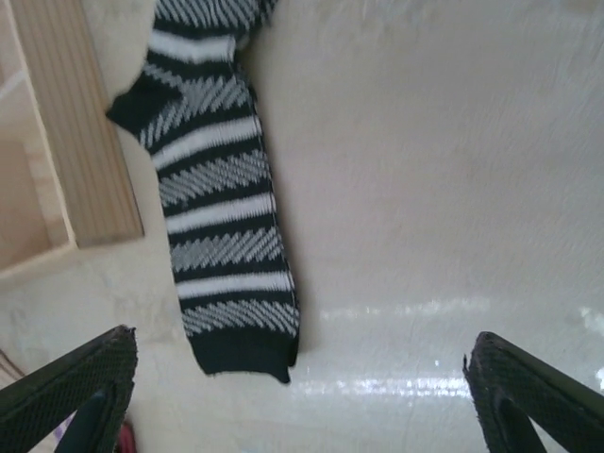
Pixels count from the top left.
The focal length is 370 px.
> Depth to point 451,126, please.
16.2 centimetres
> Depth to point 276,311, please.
20.2 centimetres
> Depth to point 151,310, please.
26.9 centimetres
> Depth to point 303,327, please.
21.0 centimetres
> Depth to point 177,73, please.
21.3 centimetres
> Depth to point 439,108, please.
16.4 centimetres
